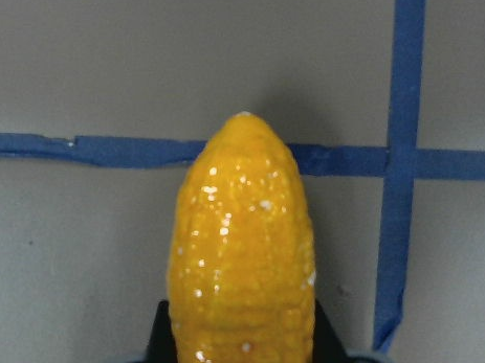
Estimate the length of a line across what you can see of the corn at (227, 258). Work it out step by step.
Real span ≈ 3.9 cm
Endpoints: (169, 258), (313, 258)
Span in pixels = 313 - 169 = 144 px
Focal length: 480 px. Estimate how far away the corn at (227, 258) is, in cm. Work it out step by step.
Depth = focal length × real span / span in pixels = 480 × 3.9 / 144 = 13.0 cm
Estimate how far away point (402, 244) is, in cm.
15.9
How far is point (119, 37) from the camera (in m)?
0.151
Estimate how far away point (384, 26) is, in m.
0.154
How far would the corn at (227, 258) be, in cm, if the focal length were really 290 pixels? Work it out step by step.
Depth = focal length × real span / span in pixels = 290 × 3.9 / 144 = 7.9 cm
